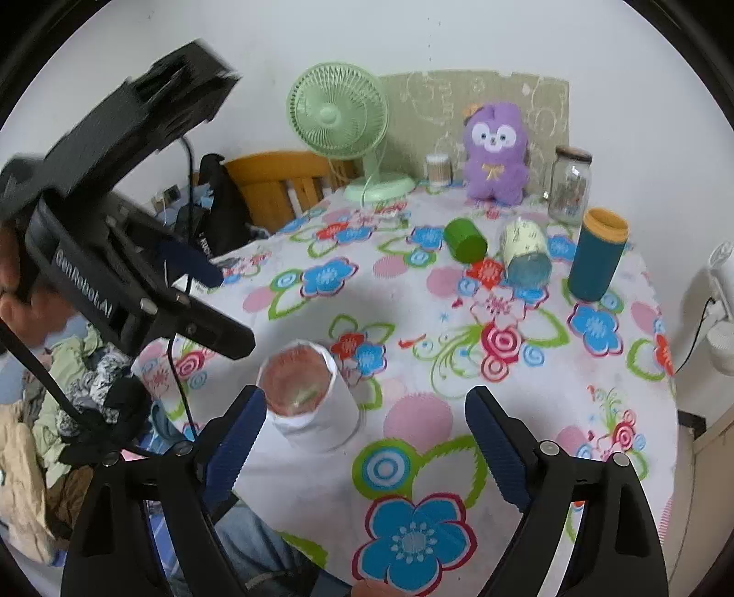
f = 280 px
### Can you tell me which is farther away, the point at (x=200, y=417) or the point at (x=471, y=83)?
point at (x=471, y=83)

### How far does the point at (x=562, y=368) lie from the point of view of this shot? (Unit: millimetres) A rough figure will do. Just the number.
223

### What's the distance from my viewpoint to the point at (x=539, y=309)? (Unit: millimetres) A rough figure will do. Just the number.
282

